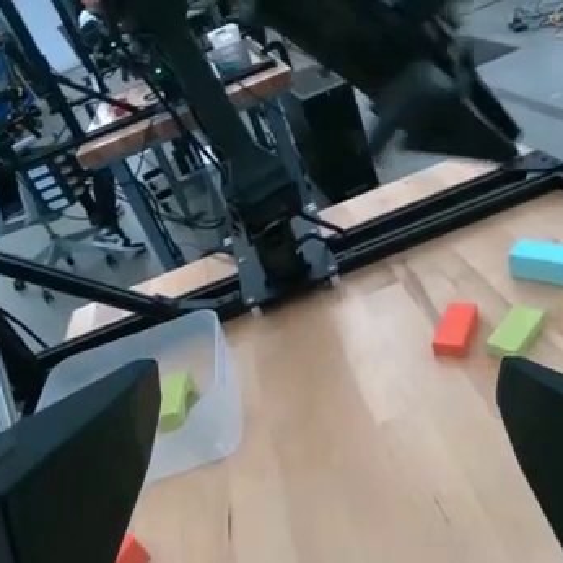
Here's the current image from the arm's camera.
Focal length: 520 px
Measured left/right from the fingertips, the red block located at (x=451, y=340) sits 142 millimeters to the right.
The small lime green rectangular block located at (x=516, y=332) lies roughly 415 millimeters from the fingertips.
Relative to the camera, the red block located at (x=451, y=340) sits at a depth of 492 millimeters.
